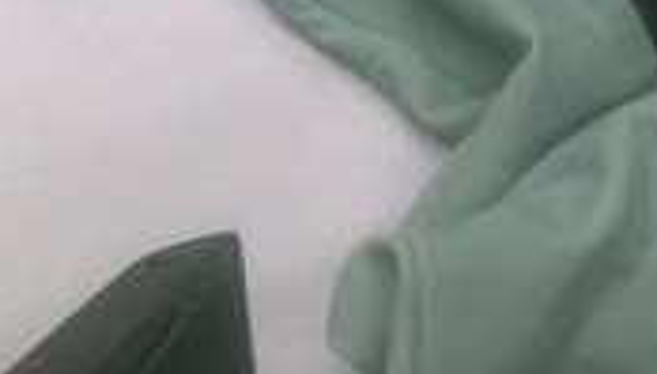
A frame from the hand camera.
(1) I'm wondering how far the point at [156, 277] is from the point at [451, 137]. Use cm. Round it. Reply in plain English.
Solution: That's roughly 10 centimeters.
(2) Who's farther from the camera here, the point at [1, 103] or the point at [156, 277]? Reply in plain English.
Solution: I think the point at [1, 103].
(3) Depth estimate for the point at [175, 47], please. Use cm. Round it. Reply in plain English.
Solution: It's about 19 centimeters away.
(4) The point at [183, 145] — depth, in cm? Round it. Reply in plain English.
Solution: About 18 centimeters.
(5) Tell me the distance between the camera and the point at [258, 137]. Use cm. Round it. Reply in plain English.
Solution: It's roughly 18 centimeters from the lens.
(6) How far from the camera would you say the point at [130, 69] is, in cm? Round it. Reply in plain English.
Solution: That's 19 centimeters.
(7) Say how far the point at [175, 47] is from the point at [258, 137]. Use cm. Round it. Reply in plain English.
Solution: 3 centimeters or so.
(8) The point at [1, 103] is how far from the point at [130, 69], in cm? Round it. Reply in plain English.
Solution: approx 3 centimeters
